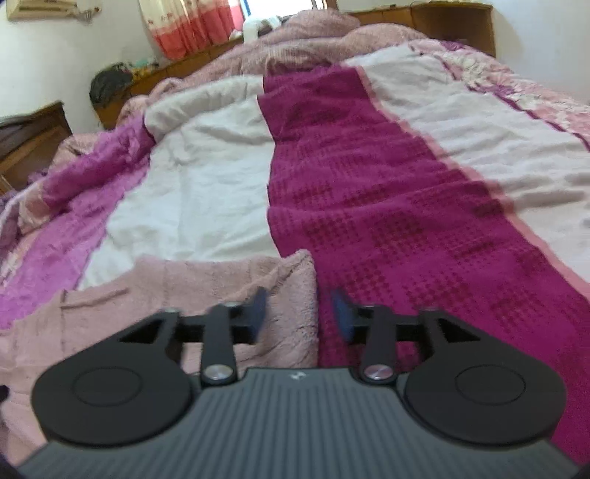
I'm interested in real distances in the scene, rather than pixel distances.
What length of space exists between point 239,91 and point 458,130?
425 millimetres

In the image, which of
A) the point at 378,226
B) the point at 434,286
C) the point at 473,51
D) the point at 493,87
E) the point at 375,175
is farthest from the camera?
the point at 473,51

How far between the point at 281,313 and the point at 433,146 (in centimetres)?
22.6

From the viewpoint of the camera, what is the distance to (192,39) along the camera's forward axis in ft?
6.02

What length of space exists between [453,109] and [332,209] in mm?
244

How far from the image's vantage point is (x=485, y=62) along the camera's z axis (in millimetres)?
460

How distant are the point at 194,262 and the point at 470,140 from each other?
0.30m

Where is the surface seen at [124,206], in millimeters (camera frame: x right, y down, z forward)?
(-292, -36, 388)

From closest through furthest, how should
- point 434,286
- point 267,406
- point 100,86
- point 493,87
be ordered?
point 267,406 < point 434,286 < point 493,87 < point 100,86

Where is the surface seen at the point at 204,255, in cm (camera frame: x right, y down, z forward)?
(-8.5, 2.5, 23.5)

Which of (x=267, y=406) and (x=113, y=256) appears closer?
(x=267, y=406)

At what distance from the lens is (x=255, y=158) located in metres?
0.39

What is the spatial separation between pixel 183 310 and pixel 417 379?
181 mm

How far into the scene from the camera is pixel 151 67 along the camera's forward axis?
186.0 centimetres

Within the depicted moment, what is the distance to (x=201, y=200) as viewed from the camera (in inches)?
12.16

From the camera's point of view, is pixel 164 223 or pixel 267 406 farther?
pixel 164 223

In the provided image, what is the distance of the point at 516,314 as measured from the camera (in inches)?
4.56

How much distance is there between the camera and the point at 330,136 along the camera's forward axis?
35.1cm

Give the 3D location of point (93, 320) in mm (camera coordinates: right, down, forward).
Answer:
(-207, 94, 206)

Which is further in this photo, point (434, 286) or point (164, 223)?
point (164, 223)

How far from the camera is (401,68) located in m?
0.40

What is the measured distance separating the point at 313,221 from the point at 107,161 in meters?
0.57

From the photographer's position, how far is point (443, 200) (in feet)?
0.64
